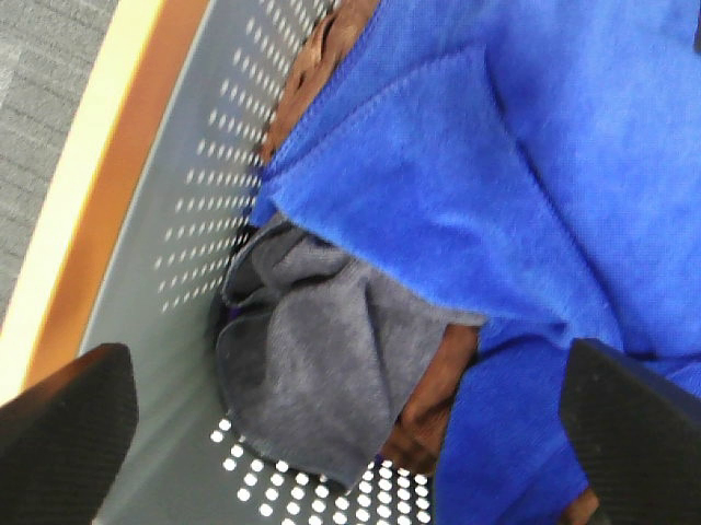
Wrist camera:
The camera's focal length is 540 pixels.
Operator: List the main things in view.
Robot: Blue, grey and brown cloths, a holed container, gripper fingers, grey floor
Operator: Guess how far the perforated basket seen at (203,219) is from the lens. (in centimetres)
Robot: 20.7
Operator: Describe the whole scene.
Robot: A grey container with small holes and an orange-coloured rim holds a loose pile of blue, dark grey and brown fabrics. A grey textured floor shows at the upper left, and two dark gripper fingers reach in from the left and right edges.
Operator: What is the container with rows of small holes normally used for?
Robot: It is normally used for holding or storing things, such as laundry.
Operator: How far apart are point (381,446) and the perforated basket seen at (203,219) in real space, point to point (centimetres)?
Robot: 13.3
